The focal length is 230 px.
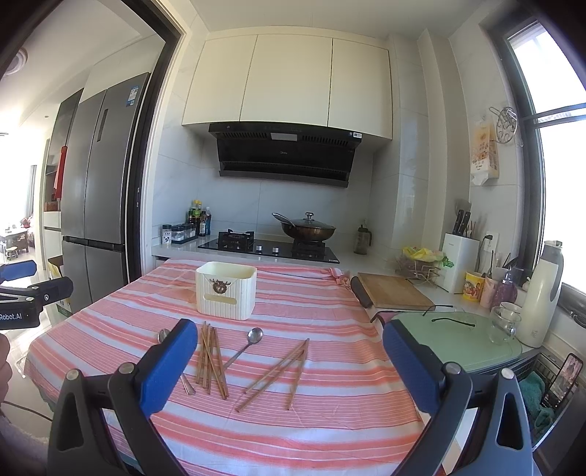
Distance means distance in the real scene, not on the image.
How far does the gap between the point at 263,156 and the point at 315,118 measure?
16.64 inches

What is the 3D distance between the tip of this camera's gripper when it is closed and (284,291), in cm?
70.1

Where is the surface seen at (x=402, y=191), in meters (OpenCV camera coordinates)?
(0.577, -0.314, 1.010)

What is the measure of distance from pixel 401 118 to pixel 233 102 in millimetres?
941

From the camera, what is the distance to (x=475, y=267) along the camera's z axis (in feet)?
2.398

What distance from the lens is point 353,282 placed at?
34.03 inches

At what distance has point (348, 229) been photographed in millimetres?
1541

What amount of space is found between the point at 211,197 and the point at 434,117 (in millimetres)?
1548

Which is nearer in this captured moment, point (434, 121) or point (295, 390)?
point (295, 390)

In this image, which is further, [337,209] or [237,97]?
[337,209]

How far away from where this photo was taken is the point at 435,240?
3.012 ft

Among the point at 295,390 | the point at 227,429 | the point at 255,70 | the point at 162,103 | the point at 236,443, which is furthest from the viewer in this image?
the point at 255,70

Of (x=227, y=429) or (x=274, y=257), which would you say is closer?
(x=227, y=429)

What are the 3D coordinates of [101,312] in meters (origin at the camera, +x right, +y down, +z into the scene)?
(-0.536, 0.170, 0.460)

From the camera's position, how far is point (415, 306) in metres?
0.586

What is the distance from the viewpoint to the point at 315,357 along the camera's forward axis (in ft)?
1.511

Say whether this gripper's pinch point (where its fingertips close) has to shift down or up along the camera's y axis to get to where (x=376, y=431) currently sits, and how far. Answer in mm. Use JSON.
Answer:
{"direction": "down", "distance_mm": 246}

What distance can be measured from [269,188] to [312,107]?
0.647 meters

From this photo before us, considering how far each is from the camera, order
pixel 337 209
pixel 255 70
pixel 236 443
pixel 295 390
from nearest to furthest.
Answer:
pixel 236 443 → pixel 295 390 → pixel 255 70 → pixel 337 209

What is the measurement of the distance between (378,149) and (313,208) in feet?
2.027

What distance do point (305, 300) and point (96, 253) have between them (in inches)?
50.78

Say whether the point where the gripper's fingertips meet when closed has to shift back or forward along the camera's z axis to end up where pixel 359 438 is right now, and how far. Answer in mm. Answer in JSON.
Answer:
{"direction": "forward", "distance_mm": 114}

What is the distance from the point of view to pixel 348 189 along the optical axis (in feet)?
4.899

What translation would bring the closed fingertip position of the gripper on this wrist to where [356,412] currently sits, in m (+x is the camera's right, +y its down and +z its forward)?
(0.113, 0.234, 0.170)

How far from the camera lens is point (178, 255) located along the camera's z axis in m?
1.033

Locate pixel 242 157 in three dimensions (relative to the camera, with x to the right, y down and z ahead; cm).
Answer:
(-30.0, -61.9, 134.0)

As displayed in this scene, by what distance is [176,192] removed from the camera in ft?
4.038
